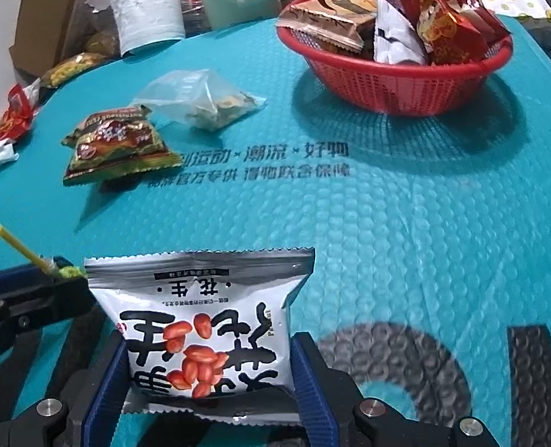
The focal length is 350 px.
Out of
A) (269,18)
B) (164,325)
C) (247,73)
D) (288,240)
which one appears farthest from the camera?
(269,18)

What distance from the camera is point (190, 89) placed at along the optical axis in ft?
0.794

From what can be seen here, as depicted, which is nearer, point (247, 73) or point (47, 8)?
point (247, 73)

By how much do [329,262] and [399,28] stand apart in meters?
0.171

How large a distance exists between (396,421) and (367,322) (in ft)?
0.246

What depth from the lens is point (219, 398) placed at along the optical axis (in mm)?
99

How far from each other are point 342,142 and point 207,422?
182mm

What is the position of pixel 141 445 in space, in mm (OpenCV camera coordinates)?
(-54, 96, 121)

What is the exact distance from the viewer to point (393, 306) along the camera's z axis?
0.482 feet

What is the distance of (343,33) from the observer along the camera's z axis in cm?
21.0

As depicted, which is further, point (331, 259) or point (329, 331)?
point (331, 259)

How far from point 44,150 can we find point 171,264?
31.7cm

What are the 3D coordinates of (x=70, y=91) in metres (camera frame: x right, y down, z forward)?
(-0.275, -0.192, 0.403)

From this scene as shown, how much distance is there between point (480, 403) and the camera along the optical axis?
0.111 m

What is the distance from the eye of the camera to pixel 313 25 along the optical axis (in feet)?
0.716

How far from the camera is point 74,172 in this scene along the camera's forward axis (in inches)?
8.11

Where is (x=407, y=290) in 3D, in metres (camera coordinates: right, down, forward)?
(0.061, 0.029, 0.151)

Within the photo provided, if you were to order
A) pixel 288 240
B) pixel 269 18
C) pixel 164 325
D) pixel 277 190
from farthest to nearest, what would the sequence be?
pixel 269 18 → pixel 277 190 → pixel 288 240 → pixel 164 325

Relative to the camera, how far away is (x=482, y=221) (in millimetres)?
165

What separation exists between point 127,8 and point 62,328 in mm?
386

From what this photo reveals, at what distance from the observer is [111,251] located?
200 mm

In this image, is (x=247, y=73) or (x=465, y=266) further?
(x=247, y=73)

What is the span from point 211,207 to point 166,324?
10.9cm
